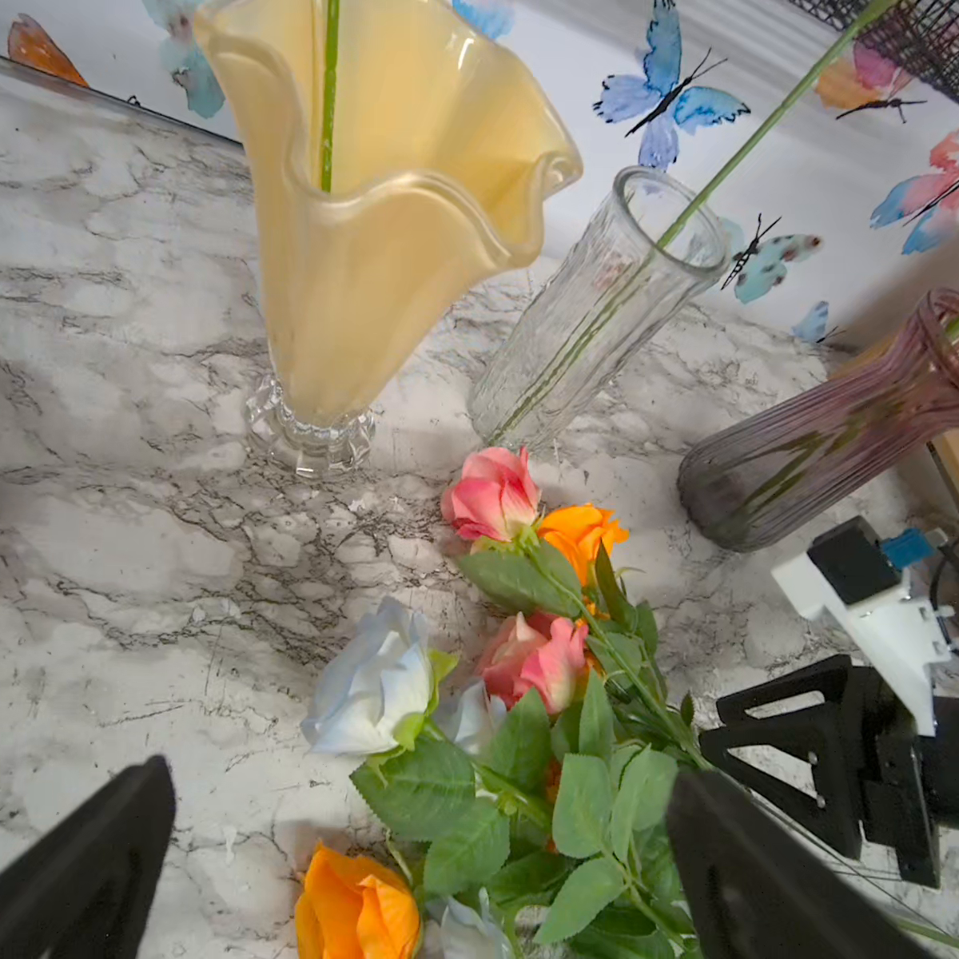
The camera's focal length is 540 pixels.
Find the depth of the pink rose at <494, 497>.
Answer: Approximately 33.5 cm.
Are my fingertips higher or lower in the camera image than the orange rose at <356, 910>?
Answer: Higher.
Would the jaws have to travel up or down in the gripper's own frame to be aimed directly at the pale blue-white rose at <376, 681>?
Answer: Down.
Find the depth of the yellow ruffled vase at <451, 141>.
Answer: Approximately 25.1 cm.
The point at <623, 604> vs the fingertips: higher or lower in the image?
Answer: Higher.
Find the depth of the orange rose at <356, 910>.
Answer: Approximately 24.0 cm.
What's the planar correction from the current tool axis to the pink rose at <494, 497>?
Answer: Right: 4.7 cm, down: 6.8 cm.
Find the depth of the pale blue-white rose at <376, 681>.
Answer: Approximately 23.0 cm.
